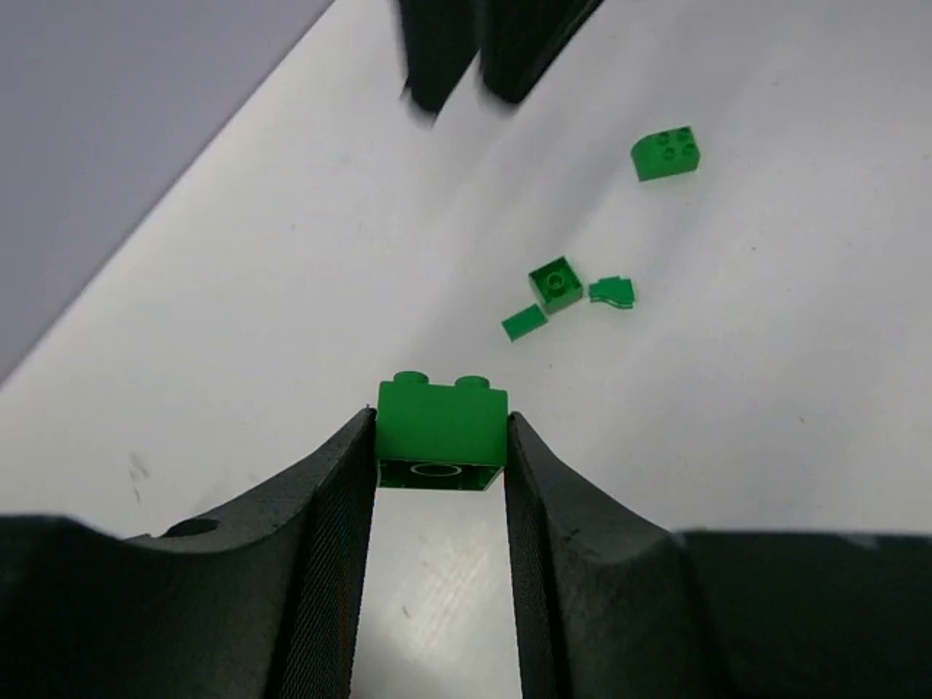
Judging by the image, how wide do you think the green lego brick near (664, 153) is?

2.0in

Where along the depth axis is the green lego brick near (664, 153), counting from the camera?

18.2in

